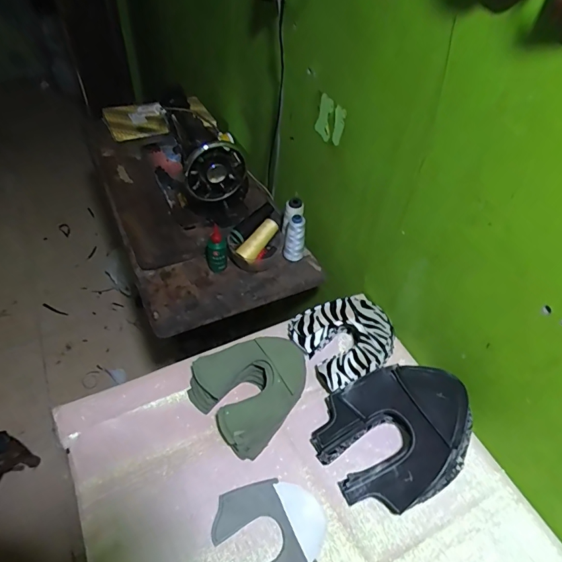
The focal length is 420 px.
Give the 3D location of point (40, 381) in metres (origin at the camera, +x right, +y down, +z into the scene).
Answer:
(-0.946, 0.395, 1.647)

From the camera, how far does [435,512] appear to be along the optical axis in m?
0.625

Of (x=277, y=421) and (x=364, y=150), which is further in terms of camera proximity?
(x=364, y=150)

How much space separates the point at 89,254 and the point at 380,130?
1911 millimetres

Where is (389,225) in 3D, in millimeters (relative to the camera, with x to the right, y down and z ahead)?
(202, -103, 777)

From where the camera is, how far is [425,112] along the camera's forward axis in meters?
0.617

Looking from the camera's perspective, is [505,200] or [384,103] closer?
[505,200]

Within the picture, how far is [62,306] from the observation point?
1864mm

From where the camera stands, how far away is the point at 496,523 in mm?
628

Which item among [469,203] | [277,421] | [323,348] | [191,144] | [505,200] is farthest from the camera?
[191,144]

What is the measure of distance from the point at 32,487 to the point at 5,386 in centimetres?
45.8

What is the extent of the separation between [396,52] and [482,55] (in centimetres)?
17.7

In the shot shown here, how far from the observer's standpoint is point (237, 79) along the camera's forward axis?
130.0 cm

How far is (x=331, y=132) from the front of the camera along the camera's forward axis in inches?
33.51

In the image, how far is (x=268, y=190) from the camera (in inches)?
46.61

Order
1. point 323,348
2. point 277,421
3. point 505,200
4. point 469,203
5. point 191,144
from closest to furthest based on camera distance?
1. point 505,200
2. point 469,203
3. point 277,421
4. point 323,348
5. point 191,144

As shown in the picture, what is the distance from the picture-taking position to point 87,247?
2.229m

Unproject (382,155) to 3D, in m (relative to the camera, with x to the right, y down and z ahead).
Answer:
(0.182, -0.225, 0.753)

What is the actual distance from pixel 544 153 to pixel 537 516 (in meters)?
0.530

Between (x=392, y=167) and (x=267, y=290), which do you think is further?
(x=267, y=290)

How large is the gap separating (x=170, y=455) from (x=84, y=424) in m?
0.152

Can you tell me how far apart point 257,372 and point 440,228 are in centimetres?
38.8

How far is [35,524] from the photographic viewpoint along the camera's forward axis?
1.307m
